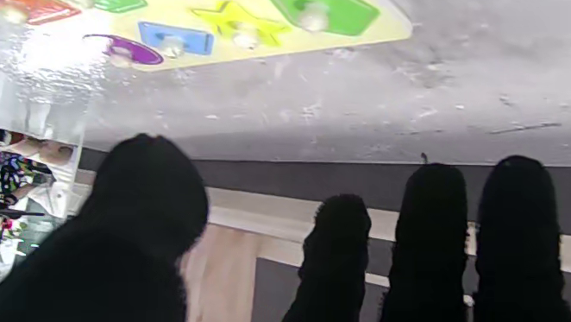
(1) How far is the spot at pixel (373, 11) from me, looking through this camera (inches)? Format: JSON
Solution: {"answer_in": 8.5}
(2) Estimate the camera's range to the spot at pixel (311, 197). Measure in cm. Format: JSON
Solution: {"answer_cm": 67.8}
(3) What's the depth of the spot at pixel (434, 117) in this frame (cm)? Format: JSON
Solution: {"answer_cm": 36.7}
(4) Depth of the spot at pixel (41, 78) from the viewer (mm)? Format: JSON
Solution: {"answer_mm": 445}
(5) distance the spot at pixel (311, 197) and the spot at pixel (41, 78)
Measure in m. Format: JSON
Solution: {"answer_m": 0.358}
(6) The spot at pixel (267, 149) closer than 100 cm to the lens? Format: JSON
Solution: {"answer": true}
